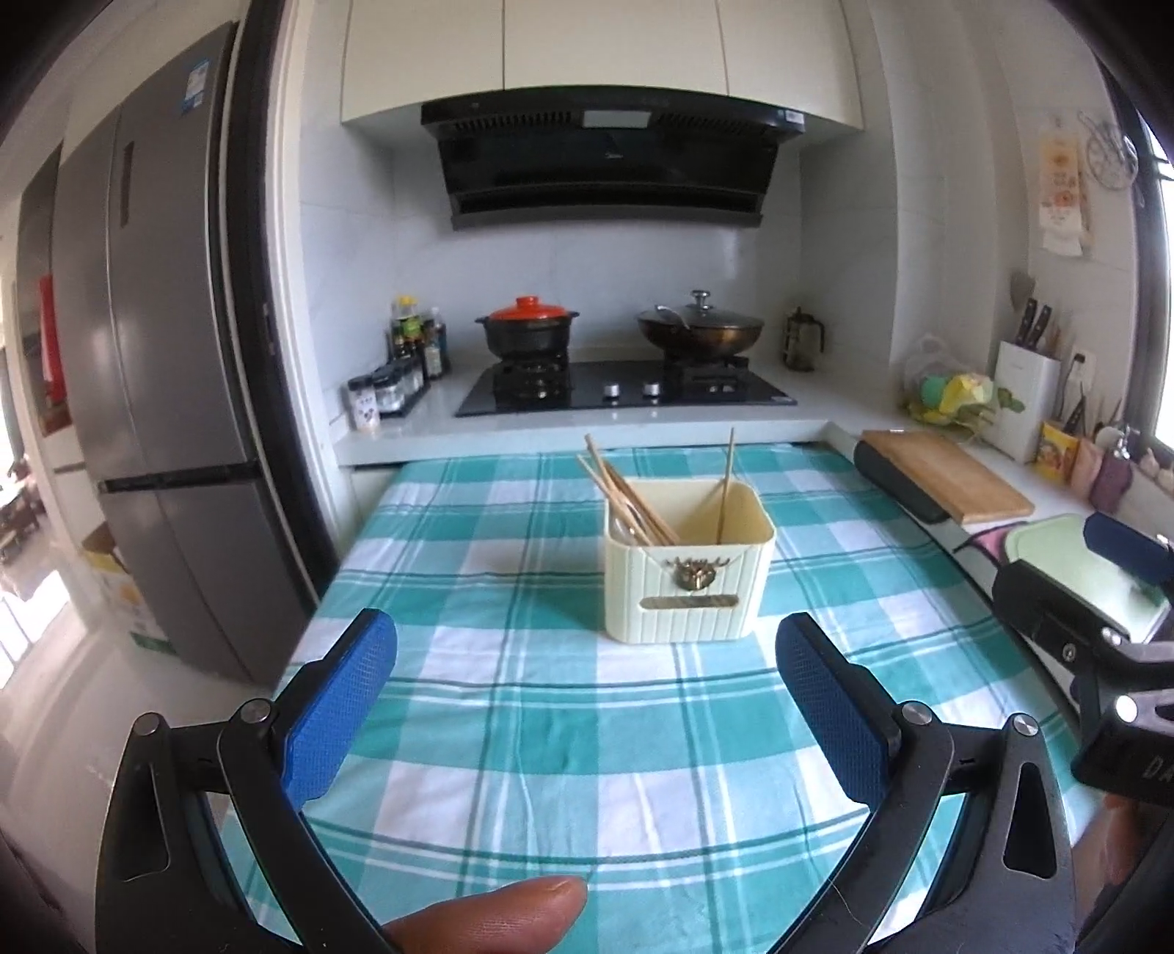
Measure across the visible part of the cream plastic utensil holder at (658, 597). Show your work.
Physical size ~ 15.4 cm
Edges: (604, 561), (770, 561)
Size in the image = 770 - 604 = 166 px
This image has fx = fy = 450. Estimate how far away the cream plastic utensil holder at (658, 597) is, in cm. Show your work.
Depth = focal length * physical size / size in the image = 450 * 15.4 / 166 = 41.7 cm
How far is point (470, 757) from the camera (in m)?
0.328
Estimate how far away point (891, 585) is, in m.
0.480
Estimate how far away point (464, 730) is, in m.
0.353
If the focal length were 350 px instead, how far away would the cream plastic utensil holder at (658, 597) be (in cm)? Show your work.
Depth = focal length * physical size / size in the image = 350 * 15.4 / 166 = 32.5 cm
